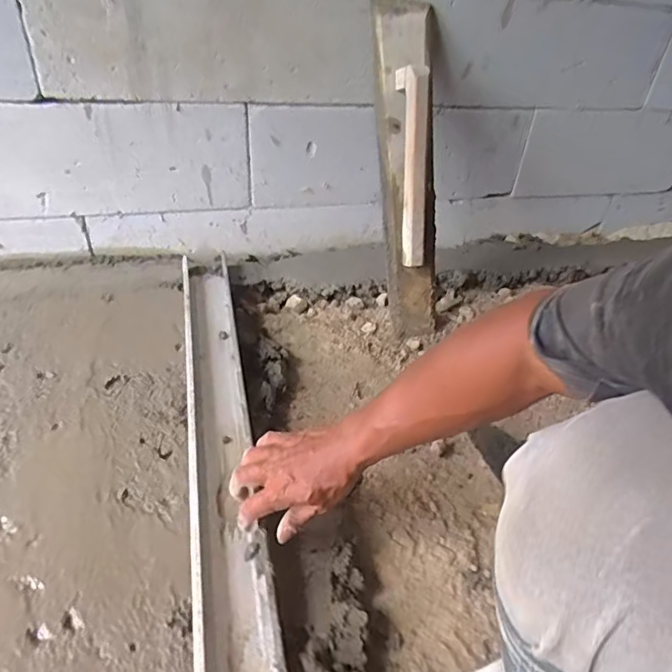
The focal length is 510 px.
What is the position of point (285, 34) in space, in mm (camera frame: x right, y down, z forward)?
(-84, -505, 831)

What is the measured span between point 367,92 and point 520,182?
0.46 meters

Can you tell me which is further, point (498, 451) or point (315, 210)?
point (315, 210)

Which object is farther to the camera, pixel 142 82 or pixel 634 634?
pixel 142 82

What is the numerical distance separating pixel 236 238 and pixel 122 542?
0.64m

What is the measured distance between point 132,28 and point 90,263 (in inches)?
16.64

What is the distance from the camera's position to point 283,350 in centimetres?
84.8

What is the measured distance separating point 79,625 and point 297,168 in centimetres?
79.2

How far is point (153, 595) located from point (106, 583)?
0.05 m

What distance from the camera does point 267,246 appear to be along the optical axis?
1.08 metres

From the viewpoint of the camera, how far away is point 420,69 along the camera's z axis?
0.81m

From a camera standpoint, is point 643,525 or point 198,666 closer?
point 643,525

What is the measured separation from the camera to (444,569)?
60.7 cm

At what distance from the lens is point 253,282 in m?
1.00

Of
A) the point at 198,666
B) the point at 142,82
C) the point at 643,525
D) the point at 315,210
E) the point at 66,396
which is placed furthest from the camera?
the point at 315,210

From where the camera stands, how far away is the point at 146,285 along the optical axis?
95.9 centimetres

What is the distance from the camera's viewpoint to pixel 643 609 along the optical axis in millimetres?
176

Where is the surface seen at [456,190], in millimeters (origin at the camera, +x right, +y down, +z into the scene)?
(271, -328, 1117)

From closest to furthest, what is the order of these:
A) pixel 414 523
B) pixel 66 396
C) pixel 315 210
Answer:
1. pixel 414 523
2. pixel 66 396
3. pixel 315 210

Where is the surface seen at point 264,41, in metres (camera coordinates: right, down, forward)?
(-0.119, -0.493, 0.831)

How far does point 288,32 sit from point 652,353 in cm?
84.4

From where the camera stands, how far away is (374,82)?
876 mm

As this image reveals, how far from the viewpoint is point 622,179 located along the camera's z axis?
121.8cm
